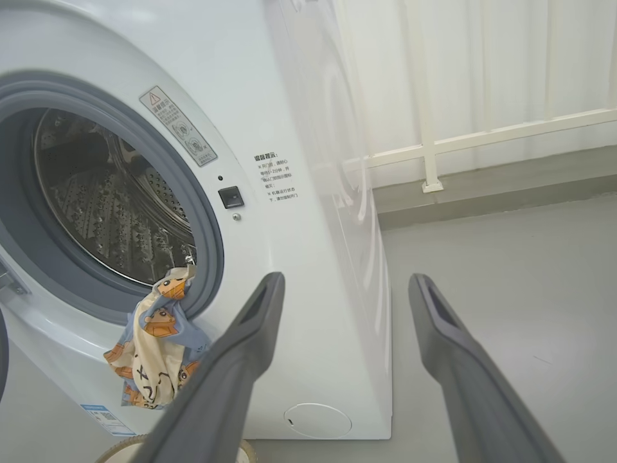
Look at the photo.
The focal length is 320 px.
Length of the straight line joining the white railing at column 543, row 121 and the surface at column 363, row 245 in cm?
approx 82.6 cm
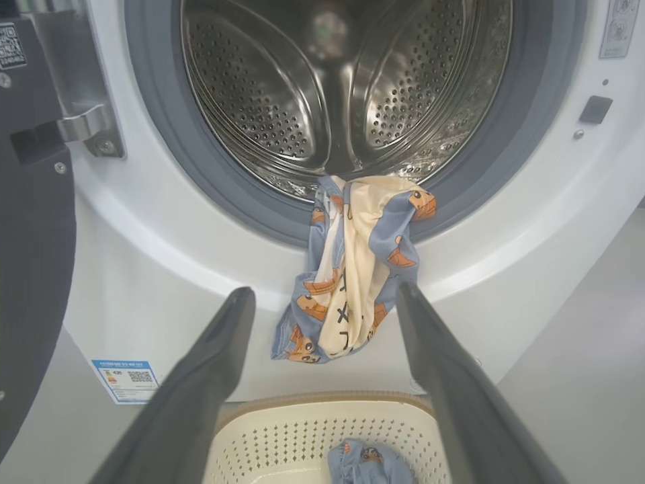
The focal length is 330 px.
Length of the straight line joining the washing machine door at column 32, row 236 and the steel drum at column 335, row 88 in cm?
approx 47.3 cm
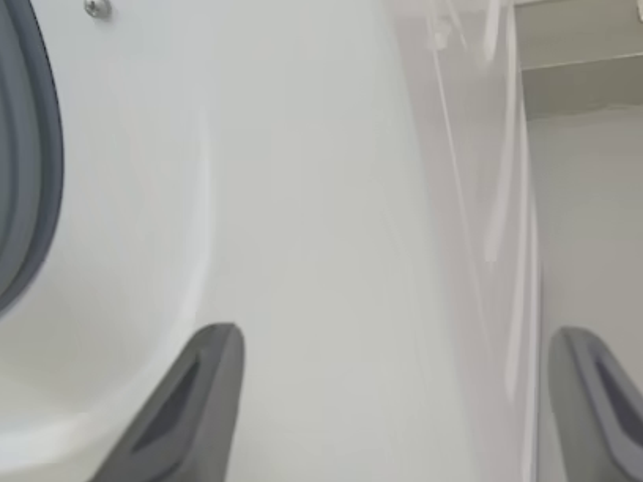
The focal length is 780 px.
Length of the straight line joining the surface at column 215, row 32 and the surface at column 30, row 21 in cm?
approx 7.9 cm
